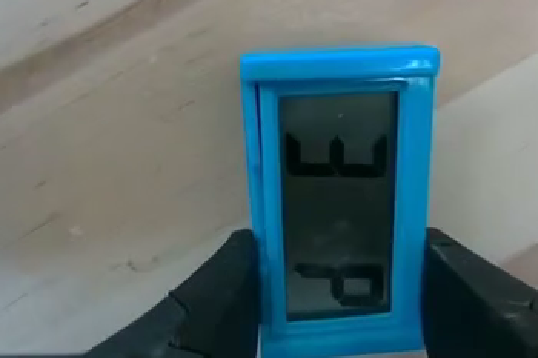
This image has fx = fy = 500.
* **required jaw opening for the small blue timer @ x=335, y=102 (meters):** 0.034
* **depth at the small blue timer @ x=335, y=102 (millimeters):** 91
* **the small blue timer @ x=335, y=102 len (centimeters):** 6.1
